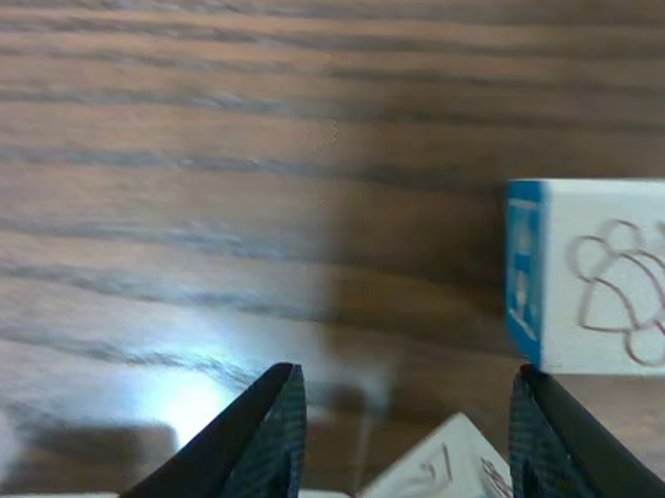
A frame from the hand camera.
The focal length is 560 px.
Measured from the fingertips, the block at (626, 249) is 45 mm away.
